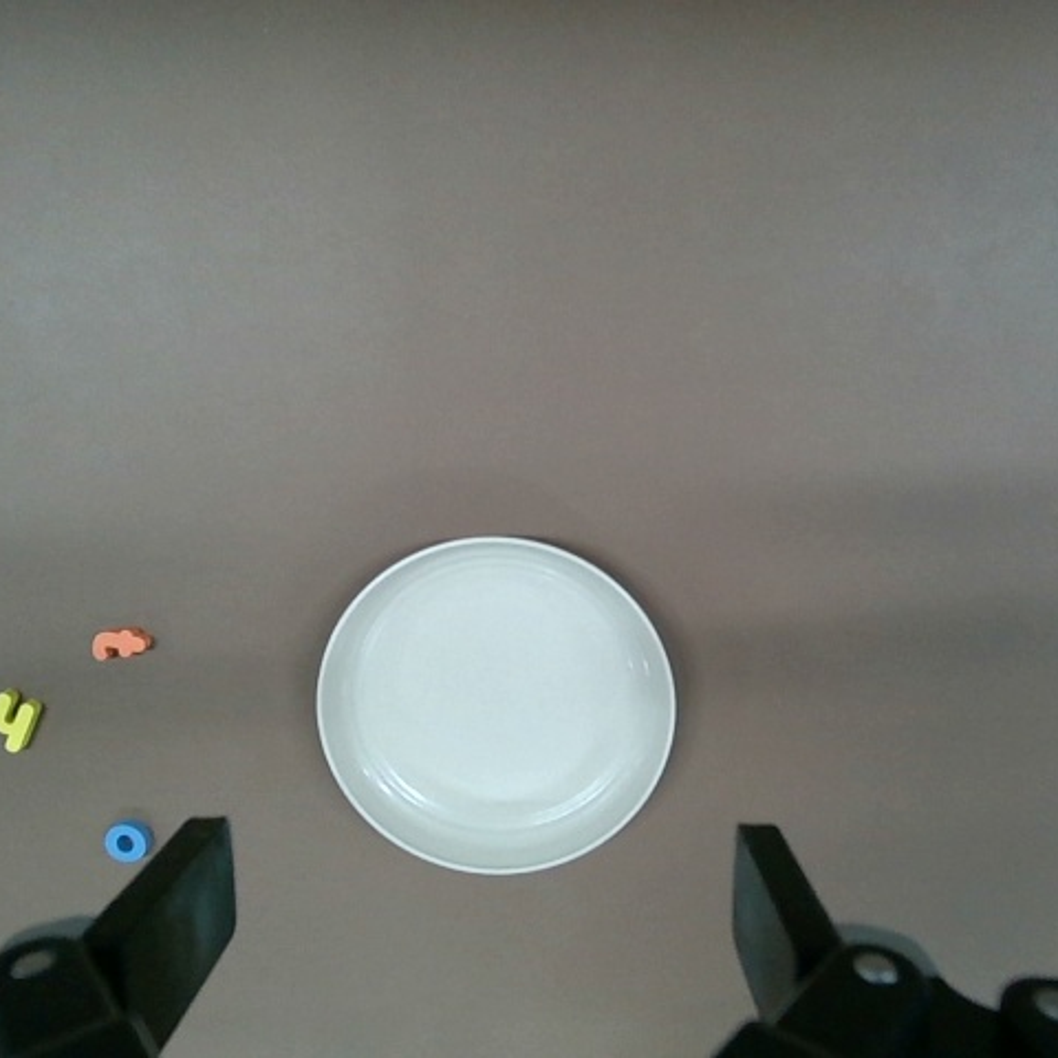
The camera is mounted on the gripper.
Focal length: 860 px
the empty beige plate at (497,706) breadth: 0.200 meters
the empty beige plate at (497,706) range from camera: 0.493 meters
